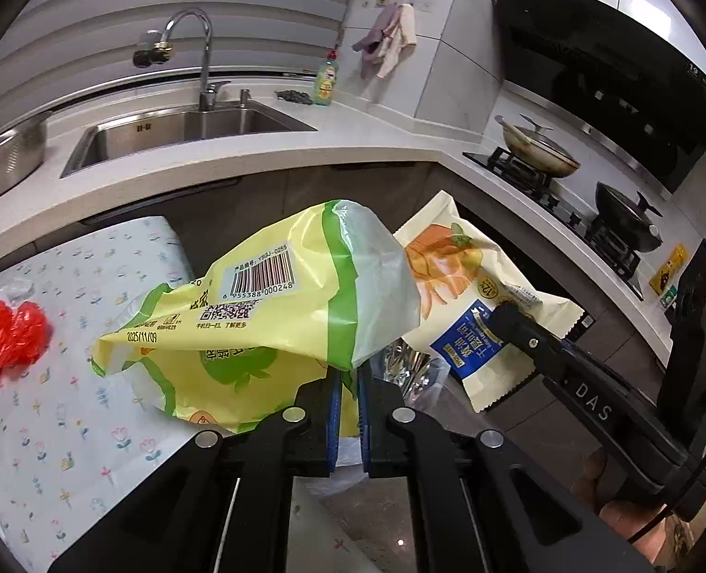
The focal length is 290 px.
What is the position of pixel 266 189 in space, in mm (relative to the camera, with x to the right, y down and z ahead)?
(-167, -187, 513)

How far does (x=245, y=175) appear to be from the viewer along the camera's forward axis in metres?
0.459

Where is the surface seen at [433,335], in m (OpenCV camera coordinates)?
(0.053, 0.032, 0.181)

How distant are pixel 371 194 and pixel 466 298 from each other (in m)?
0.620

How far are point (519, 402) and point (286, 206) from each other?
98.7cm

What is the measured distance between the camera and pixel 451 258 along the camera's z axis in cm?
17.8

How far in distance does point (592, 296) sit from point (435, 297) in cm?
70.8

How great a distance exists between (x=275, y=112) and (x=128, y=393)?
78.3 centimetres

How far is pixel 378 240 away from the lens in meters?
0.120

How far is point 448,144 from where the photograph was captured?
2.866 feet

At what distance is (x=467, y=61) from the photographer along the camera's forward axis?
73.3cm

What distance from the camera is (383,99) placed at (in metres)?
0.853

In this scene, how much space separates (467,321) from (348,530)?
34.89 inches

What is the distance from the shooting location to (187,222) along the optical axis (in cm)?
43.7

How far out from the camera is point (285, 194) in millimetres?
553

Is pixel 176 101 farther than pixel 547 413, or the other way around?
pixel 547 413

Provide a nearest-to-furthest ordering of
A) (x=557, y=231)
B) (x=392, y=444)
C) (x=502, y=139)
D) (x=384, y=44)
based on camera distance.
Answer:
1. (x=392, y=444)
2. (x=557, y=231)
3. (x=384, y=44)
4. (x=502, y=139)

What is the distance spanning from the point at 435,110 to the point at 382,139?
34.9cm

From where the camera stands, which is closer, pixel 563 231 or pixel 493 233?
pixel 563 231

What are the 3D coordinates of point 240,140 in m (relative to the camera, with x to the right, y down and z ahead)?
(-0.213, -0.278, 0.462)

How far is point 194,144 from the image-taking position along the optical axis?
1.365ft

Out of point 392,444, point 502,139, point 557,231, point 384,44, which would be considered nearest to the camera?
point 392,444

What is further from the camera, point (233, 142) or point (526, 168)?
point (526, 168)
